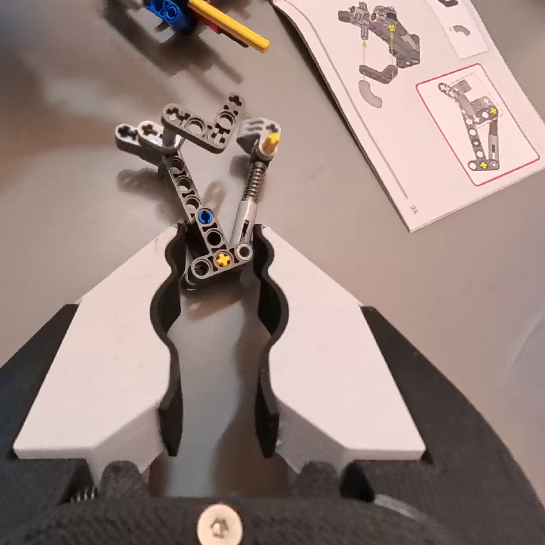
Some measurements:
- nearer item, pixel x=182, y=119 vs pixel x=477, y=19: pixel x=182, y=119
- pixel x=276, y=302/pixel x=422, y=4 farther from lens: pixel x=422, y=4
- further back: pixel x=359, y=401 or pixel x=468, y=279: pixel x=468, y=279
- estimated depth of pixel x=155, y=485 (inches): 5.0
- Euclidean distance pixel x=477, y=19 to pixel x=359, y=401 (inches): 9.4
